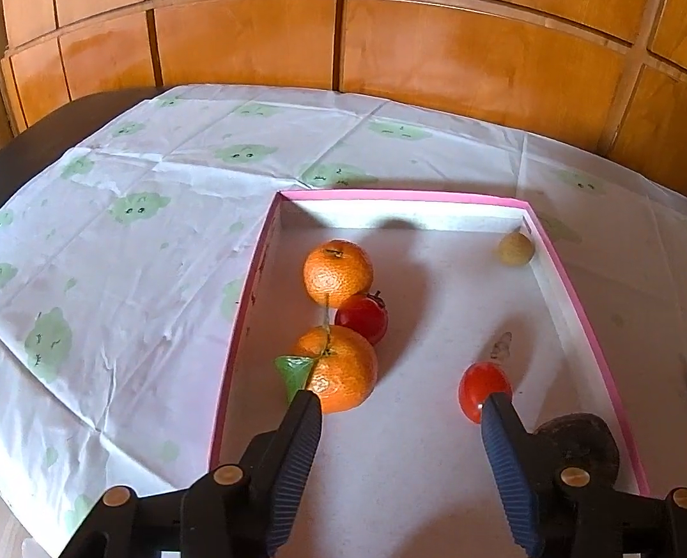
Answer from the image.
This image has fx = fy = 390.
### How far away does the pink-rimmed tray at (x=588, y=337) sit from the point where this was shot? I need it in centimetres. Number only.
17.9

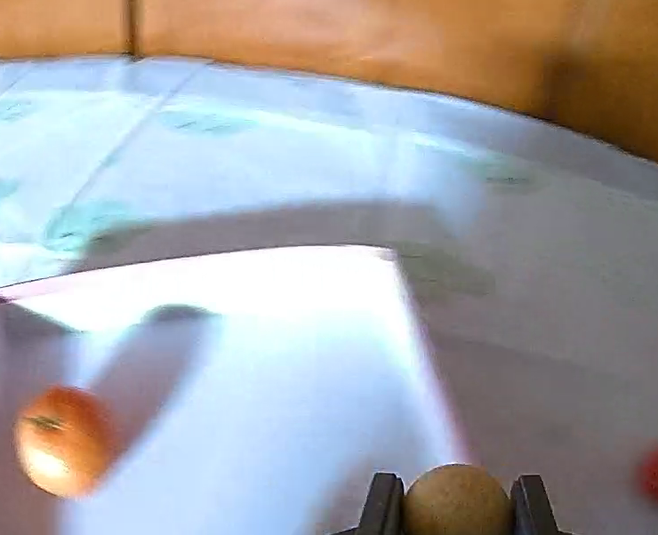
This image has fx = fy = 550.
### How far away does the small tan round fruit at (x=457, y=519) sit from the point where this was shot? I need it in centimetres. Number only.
9.6

